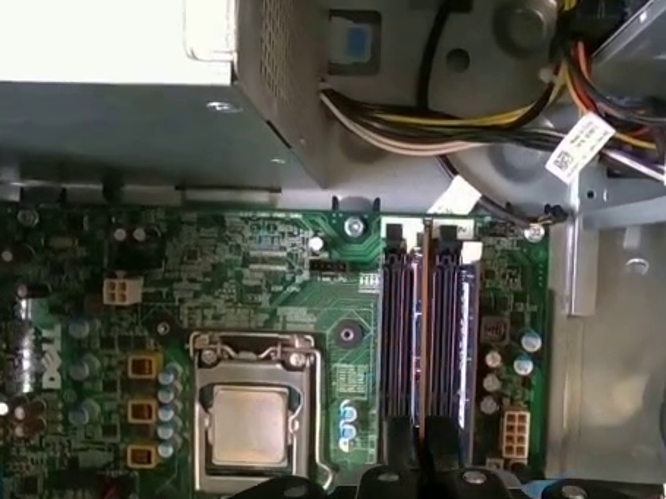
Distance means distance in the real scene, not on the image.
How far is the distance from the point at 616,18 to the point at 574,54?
0.079 ft

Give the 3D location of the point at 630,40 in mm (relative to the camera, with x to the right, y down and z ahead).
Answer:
(86, -60, 163)

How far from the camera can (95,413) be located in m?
0.239

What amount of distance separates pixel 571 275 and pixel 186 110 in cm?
17.9

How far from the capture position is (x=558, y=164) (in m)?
0.206

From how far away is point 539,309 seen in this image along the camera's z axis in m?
0.228

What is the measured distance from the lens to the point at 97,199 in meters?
0.248

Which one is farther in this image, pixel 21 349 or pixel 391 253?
pixel 21 349

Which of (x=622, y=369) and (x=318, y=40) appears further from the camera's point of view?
(x=622, y=369)

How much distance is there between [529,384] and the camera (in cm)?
22.5

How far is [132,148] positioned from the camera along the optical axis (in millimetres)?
158

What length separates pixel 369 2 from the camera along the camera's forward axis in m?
0.242

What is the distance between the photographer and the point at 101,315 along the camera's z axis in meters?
0.240

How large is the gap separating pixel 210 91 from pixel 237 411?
0.534ft

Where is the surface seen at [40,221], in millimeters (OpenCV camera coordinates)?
(-118, -11, 243)

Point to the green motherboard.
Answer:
[274, 277]

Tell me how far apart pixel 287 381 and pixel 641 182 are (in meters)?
0.165
